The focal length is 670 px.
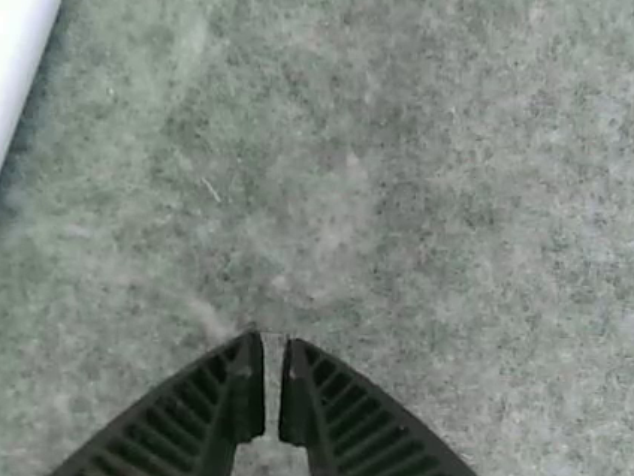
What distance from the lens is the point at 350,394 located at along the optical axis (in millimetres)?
114

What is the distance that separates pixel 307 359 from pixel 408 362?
3.6 centimetres

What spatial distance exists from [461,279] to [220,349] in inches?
2.56

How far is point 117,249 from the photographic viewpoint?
13.8 centimetres

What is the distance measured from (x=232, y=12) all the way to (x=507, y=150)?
74 millimetres

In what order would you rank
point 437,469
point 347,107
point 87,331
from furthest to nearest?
point 347,107 → point 87,331 → point 437,469

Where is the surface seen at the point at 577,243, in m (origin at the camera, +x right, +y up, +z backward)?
(0.066, -0.001, -0.171)

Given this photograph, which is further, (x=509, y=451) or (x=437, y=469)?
(x=509, y=451)

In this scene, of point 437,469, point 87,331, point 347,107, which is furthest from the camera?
point 347,107

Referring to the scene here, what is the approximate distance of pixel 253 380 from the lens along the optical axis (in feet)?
0.379

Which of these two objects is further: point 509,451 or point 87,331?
point 509,451

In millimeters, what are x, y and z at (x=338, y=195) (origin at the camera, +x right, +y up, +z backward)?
(5, 10, -154)

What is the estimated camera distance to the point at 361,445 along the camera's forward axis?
0.099 m

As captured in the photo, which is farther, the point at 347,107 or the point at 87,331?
the point at 347,107

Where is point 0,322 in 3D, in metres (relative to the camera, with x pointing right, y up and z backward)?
(-0.061, -0.016, -0.131)

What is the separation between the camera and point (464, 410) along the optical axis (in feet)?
0.511

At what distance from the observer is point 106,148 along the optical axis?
141 millimetres

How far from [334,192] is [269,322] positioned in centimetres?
3.3

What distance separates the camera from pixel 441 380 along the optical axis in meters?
0.155

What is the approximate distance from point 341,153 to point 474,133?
0.116ft

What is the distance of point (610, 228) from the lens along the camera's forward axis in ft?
0.570

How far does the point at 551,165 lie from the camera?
171mm

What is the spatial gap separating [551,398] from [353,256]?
6.0 cm
